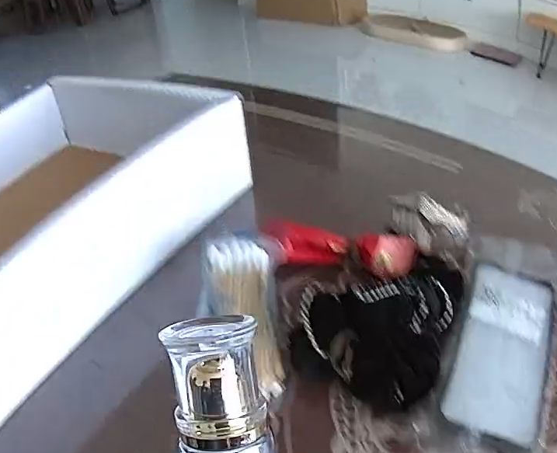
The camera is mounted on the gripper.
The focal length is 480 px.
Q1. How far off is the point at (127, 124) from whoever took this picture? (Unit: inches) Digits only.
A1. 21

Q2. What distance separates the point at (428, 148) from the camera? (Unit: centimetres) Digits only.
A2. 55

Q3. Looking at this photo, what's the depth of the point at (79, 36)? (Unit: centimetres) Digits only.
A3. 348

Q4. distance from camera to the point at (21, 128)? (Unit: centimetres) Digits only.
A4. 55

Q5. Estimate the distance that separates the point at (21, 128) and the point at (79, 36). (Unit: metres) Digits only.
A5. 3.52

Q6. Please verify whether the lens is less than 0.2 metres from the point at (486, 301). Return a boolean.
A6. False

